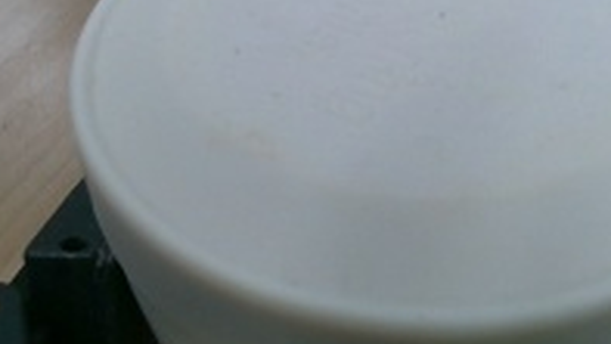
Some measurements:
Would the white lid seen at (417, 103) be more than 9 cm from the camera in this shot? (yes/no)

No.

Point (550, 69) — depth, in centimeters?

Approximately 6.5 cm.

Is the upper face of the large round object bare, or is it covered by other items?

The upper face of the large round object is bare, with nothing resting on it.

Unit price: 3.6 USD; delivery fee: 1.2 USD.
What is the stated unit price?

3.6 USD.

Camera-to-spot seen at (417, 184) range, in centimeters?

Approximately 5.7 cm.

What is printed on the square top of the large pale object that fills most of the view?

The top of the large pale object is rounded with a curved rim, rather than square.

Which is further into the scene, point (286, 100) or point (35, 57)?

Point (35, 57).

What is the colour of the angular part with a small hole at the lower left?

Black or very dark grey.

